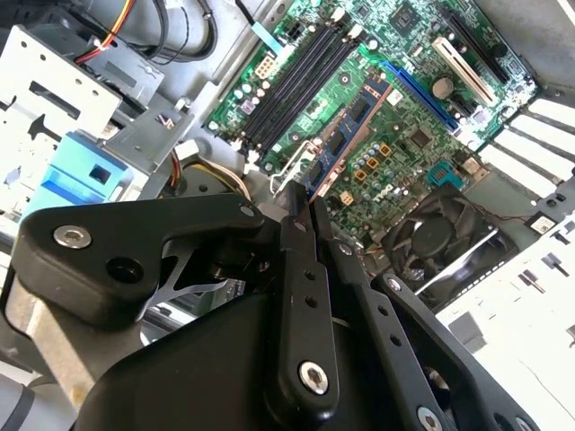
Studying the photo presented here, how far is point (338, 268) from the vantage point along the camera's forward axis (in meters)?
0.108

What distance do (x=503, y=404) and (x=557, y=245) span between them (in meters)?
0.231

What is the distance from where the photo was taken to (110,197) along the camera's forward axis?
0.776ft

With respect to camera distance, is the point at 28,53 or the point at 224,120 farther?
the point at 224,120

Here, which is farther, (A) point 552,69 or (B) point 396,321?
(A) point 552,69

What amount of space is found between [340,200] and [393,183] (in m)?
0.063

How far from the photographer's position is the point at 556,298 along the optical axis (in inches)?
20.41

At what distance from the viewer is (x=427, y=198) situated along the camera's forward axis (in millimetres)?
356

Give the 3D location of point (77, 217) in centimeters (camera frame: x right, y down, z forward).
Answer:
(-4.5, 0.1, 7.7)

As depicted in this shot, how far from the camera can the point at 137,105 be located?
305mm

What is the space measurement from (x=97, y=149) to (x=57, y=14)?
13.0 cm

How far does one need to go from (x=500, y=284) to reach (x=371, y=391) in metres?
0.252

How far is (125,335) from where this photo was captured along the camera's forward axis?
7.0cm

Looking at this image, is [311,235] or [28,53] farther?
[28,53]

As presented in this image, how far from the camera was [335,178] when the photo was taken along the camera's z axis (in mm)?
387

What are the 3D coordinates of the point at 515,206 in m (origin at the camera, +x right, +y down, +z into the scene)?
(0.195, -0.007, 0.301)

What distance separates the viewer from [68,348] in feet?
0.208

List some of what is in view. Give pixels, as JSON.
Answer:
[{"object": "ram", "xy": [353, 121]}]
